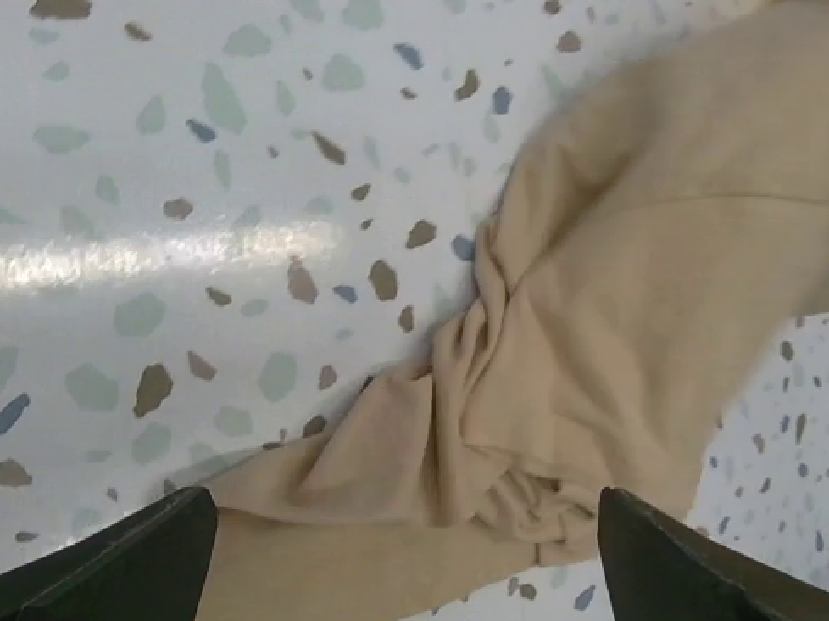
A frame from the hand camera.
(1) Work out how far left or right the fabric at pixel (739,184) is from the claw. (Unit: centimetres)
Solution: 15.4 cm to the right
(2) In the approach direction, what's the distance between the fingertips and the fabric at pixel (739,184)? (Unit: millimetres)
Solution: 203 mm
